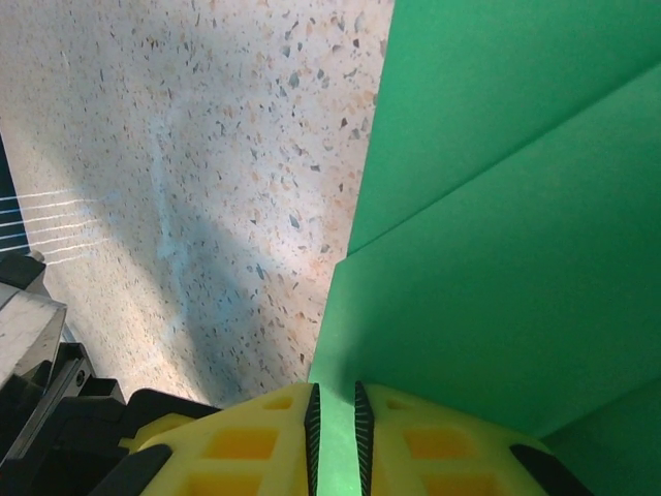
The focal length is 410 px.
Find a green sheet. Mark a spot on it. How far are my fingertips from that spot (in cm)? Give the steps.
Where the fingertips would meet: pixel (338, 402), depth: about 9.3 cm
Green sheet: pixel (503, 307), depth: about 6.5 cm
Forward = object depth - fingertip depth = 6.5 - 9.3 = -2.8 cm
Right of the fingertips: about 2.6 cm
Down from the fingertips: about -2.6 cm
Total distance = sqrt(forward^2 + right^2 + down^2) = sqrt((-2.8)^2 + 2.6^2 + (-2.6)^2) = 4.6 cm
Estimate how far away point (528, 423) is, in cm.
6.6
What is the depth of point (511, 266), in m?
0.063
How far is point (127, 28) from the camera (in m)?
0.154
